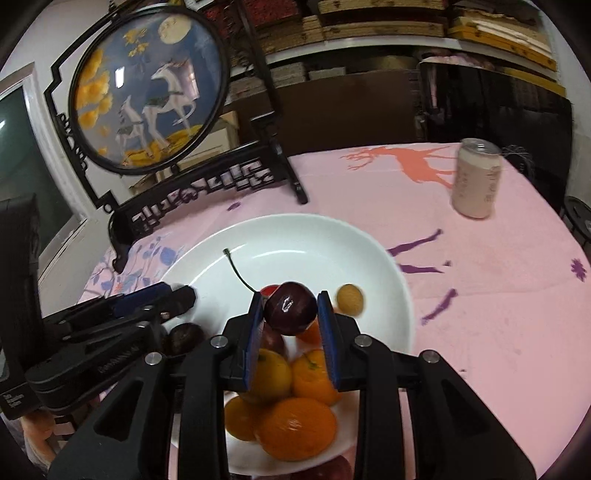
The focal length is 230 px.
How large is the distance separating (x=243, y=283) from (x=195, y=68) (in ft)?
1.067

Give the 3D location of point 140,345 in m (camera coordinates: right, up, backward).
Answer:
(-0.075, -0.052, -0.086)

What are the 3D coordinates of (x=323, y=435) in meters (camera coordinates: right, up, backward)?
(0.016, -0.100, -0.084)

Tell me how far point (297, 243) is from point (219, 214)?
193 mm

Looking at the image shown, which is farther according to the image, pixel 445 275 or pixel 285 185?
pixel 285 185

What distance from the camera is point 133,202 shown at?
1.160ft

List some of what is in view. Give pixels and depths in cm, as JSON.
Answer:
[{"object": "black carved stand", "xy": [148, 92], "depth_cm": 24.8}, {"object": "pale drink can", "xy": [477, 177], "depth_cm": 18.8}]

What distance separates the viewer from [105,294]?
1.013 feet

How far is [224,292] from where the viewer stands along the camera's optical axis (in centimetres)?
23.6

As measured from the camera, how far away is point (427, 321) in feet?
0.514

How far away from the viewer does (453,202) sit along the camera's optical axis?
0.805ft

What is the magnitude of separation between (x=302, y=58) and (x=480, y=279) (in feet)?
3.588

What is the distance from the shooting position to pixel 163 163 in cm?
32.4

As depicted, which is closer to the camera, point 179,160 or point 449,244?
point 449,244

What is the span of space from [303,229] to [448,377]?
21.1 cm

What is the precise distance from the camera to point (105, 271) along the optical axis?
36.0cm

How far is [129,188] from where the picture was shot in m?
1.086

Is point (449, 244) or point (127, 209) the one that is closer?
point (449, 244)
